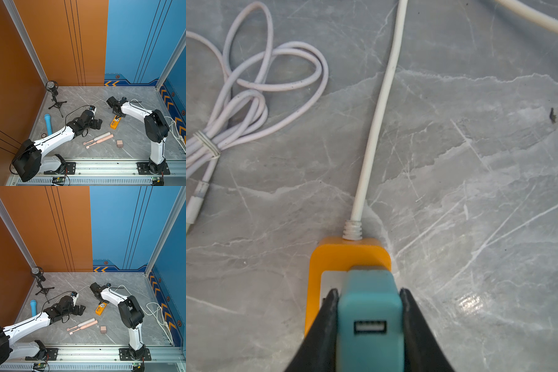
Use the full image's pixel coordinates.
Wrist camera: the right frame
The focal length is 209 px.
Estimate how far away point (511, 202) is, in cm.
17.1
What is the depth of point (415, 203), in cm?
16.4
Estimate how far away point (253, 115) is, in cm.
15.8
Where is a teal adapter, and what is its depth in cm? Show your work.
Pixel: (370, 322)
Edges: (337, 319), (402, 319)
Size in pixels = 402 - 337 = 65 px
Real size ~ 2.4 cm
Distance from the camera = focal length * real size / size in pixels = 209 * 2.4 / 65 = 7.7 cm
